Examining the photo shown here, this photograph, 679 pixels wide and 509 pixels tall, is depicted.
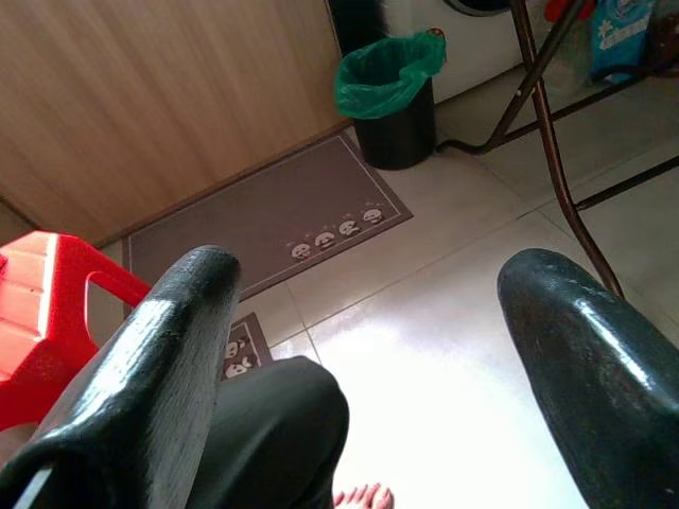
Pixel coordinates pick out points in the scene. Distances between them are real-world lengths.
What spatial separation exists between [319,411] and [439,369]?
1.682ft

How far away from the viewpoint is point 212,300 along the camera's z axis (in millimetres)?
84

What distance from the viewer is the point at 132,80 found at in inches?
42.29

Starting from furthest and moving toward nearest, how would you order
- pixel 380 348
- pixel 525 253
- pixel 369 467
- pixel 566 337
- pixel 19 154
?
pixel 19 154
pixel 380 348
pixel 369 467
pixel 525 253
pixel 566 337

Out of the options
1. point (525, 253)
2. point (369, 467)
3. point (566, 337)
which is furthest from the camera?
point (369, 467)

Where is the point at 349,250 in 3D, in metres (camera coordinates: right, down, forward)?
(0.015, -0.006, 1.037)

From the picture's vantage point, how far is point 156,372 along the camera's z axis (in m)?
0.060

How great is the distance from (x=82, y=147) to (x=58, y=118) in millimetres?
91

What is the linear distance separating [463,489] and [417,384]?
0.186 meters

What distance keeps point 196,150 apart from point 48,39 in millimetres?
416

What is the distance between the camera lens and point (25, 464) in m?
0.054

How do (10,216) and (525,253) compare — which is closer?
(525,253)

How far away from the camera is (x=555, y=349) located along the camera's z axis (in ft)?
0.254

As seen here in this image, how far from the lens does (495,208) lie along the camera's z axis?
3.298 feet

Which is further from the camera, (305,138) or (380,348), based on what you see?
(305,138)

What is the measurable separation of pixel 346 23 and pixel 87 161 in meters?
0.798

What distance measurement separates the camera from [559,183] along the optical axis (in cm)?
75.3

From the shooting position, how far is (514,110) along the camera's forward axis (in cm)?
78.7

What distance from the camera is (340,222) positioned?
1.114 meters

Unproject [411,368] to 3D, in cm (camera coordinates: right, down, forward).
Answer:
(12.9, 22.1, 82.3)

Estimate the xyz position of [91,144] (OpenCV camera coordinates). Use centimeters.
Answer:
(-67.4, -29.1, 114.9)

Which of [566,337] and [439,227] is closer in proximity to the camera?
[566,337]

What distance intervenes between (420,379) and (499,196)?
1.599ft
